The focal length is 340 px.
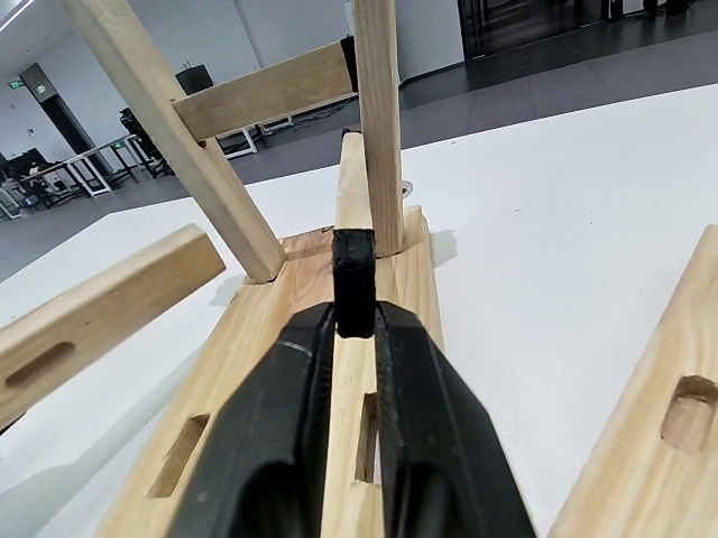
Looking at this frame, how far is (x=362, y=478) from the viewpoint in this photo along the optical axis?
12.4cm

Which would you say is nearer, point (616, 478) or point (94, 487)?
point (616, 478)

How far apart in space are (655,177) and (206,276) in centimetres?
30.7

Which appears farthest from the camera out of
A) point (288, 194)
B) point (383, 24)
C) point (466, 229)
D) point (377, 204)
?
point (288, 194)

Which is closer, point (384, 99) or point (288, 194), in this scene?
point (384, 99)

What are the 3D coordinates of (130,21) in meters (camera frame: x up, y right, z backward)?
(0.145, -0.123, -0.183)

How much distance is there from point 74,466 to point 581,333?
28.0 cm

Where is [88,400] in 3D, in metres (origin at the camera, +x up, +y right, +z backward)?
(-0.079, -0.189, -0.238)

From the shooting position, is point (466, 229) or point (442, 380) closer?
point (442, 380)

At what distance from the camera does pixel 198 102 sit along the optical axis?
19.5 centimetres

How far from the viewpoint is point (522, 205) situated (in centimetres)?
25.8

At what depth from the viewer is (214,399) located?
0.553 ft

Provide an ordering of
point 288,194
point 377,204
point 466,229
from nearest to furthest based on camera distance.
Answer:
1. point 377,204
2. point 466,229
3. point 288,194

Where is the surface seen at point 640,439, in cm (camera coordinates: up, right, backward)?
(-4.7, 8.7, -10.4)

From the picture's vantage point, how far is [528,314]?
0.18m

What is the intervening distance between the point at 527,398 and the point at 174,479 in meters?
0.15

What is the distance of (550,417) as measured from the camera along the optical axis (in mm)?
134

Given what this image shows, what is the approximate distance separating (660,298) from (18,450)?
1.263ft

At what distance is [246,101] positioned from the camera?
19.3cm

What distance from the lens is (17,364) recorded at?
0.487ft

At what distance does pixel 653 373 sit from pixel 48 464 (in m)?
0.31

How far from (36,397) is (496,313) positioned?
22.9 centimetres

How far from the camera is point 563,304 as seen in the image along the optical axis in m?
0.17
